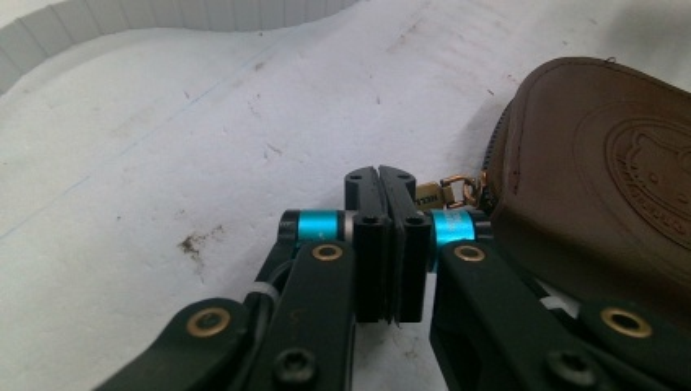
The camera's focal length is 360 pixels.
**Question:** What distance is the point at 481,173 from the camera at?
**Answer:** 0.122 m.

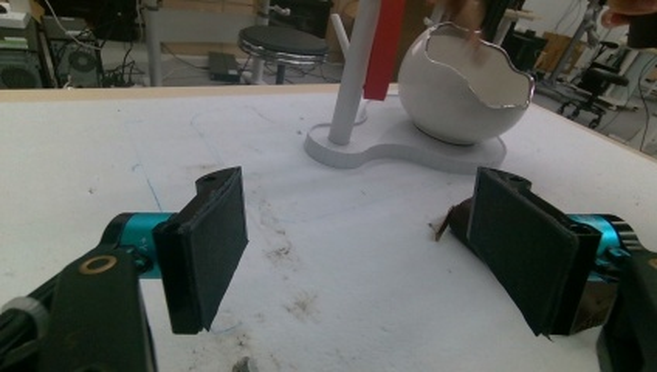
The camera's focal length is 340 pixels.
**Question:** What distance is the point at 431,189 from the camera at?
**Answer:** 0.301 m.

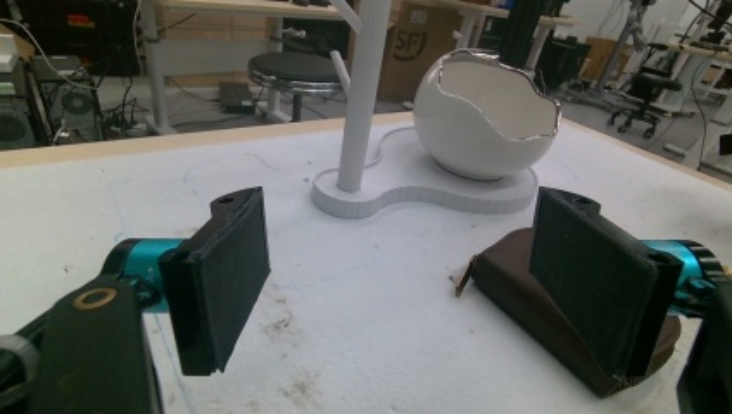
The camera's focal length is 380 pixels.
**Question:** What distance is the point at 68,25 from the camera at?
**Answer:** 1.781 m.

